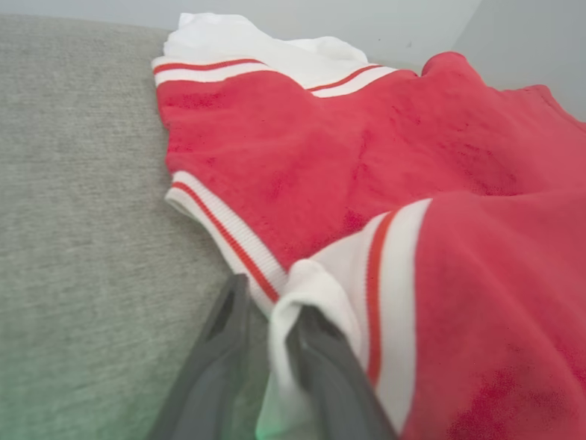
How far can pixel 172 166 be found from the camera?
4.92 inches

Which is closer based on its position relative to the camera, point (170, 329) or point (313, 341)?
point (313, 341)

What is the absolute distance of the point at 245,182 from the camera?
0.122 meters

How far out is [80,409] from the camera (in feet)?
0.256

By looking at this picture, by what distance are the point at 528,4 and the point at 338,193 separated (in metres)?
0.752

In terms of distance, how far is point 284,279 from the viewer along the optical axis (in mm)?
107

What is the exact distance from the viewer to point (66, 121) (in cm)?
13.6

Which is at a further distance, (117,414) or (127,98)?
(127,98)

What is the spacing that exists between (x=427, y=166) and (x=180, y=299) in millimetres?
130

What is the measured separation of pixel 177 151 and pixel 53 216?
1.79 inches

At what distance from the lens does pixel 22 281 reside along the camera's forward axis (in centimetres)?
9.2

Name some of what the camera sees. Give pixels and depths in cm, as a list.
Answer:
- white cuff [315,285]: 8.3 cm

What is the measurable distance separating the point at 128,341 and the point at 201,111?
3.86 inches

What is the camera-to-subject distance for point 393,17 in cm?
54.5

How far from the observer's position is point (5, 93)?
13.9 cm

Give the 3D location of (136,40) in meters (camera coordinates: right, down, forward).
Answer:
(-0.086, -0.098, 0.195)

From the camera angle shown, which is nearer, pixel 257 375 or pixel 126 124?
pixel 257 375

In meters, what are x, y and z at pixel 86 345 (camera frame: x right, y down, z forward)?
(-0.050, 0.031, 0.087)
